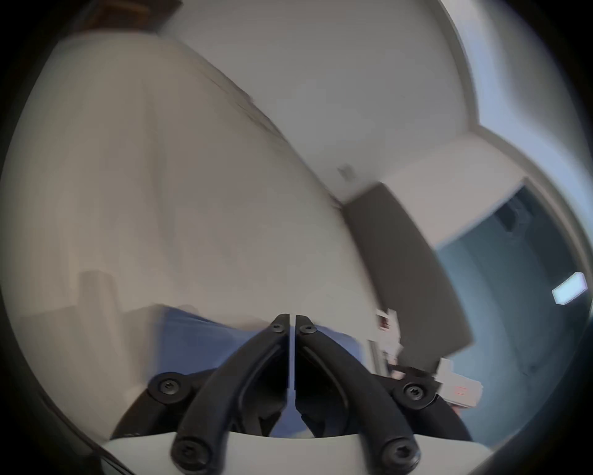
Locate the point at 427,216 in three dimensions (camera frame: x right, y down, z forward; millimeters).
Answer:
(1039, -172, 1140)

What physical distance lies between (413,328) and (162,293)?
3.811 ft

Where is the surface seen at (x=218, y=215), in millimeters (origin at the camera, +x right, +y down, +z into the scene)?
(-139, -41, 292)

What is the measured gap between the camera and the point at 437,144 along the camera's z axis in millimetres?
1220

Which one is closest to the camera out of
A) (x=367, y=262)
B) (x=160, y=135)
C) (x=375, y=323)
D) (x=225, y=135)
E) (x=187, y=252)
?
(x=187, y=252)

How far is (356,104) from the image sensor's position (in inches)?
40.08

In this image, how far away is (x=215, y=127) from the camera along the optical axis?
0.438m

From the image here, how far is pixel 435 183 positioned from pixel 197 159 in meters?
1.735

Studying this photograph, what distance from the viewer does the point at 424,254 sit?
0.983 meters

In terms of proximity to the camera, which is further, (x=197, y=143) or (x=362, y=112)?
(x=362, y=112)

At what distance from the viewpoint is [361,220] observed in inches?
58.67

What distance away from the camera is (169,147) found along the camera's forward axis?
24.9 cm

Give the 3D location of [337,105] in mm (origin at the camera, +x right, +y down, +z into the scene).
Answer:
(298, -969, 1027)

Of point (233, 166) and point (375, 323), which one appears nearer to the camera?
point (233, 166)

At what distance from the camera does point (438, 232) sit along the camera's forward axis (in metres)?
1.030

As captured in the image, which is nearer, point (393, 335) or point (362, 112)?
point (393, 335)

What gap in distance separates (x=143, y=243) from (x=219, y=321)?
133 mm

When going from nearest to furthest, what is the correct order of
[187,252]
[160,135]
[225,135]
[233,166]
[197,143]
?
[187,252], [160,135], [197,143], [233,166], [225,135]

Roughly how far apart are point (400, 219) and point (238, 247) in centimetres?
132.8

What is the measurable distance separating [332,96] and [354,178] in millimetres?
745

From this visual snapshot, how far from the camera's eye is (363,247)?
4.416 feet

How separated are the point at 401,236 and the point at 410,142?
903 millimetres

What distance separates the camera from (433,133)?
3.759ft
